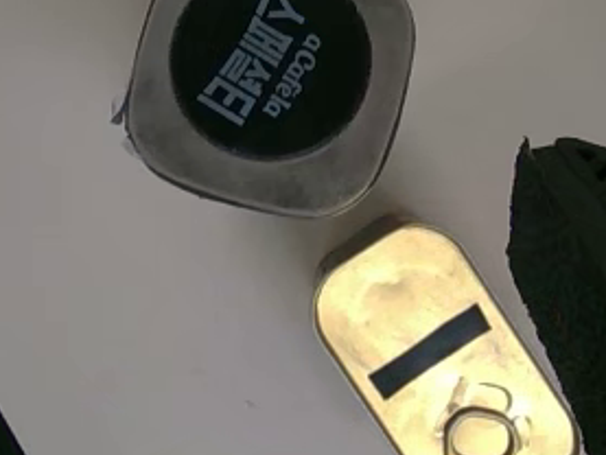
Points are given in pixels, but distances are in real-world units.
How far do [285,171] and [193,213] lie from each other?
14.0 centimetres

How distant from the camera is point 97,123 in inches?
12.68

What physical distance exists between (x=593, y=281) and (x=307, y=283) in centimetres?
24.4

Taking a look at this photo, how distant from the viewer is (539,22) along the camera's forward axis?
322mm

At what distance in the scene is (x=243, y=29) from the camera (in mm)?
158

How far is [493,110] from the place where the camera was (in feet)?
1.070

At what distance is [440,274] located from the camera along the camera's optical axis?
285 millimetres

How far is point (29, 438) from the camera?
1.104ft

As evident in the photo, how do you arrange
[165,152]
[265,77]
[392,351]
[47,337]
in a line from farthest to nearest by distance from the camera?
[47,337]
[392,351]
[165,152]
[265,77]

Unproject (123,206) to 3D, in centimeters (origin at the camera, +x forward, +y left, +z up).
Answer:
(32.6, 6.8, 0.8)

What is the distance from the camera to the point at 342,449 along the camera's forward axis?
34.1cm

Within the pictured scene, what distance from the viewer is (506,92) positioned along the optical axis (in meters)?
0.326

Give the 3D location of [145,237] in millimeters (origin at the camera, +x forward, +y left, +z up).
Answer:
(328, 60, -3)

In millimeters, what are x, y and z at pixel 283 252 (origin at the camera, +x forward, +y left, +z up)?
(330, 8, -9)

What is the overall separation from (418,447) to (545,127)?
0.127 metres

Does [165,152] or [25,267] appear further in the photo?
[25,267]

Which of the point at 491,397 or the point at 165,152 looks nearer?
the point at 165,152

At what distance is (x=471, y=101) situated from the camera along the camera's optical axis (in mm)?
326

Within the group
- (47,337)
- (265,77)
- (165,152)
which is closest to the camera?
(265,77)

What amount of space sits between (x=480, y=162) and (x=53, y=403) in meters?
0.186

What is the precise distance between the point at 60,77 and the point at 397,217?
0.138m

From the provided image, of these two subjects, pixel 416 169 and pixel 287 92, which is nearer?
pixel 287 92
